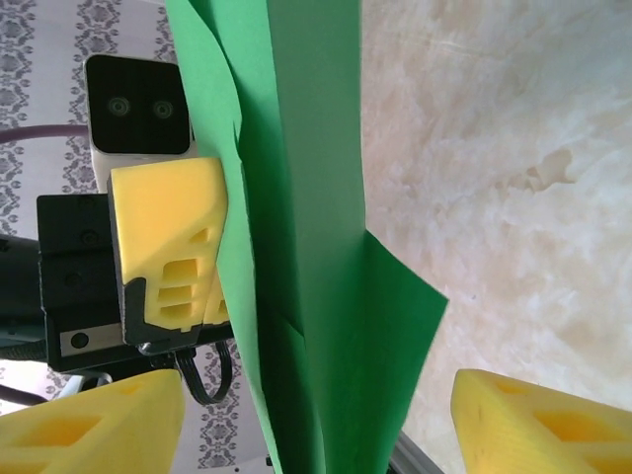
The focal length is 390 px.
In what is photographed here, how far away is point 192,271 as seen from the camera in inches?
4.19

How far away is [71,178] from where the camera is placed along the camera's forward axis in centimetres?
66.5

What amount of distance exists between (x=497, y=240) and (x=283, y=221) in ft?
0.94

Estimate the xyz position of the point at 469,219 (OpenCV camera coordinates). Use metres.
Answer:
(0.143, -0.020, 0.360)

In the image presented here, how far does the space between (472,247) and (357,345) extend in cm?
28.7

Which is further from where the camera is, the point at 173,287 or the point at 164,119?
the point at 164,119

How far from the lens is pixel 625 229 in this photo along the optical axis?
0.726 feet

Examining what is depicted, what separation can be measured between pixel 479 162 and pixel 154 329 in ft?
1.05

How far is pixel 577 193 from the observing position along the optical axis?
0.25 metres

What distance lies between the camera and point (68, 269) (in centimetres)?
14.3

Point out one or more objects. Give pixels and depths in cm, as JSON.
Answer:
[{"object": "hanging paper", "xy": [316, 247], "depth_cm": 8.6}]

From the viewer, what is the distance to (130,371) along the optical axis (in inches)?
6.32

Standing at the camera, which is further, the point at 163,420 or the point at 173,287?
the point at 173,287

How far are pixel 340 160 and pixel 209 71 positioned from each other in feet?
0.13

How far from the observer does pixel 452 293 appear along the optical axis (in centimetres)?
37.7

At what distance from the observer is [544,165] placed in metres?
0.28

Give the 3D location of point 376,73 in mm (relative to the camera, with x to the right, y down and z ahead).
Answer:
(95, -263, 606)

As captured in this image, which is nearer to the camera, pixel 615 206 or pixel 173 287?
pixel 173 287
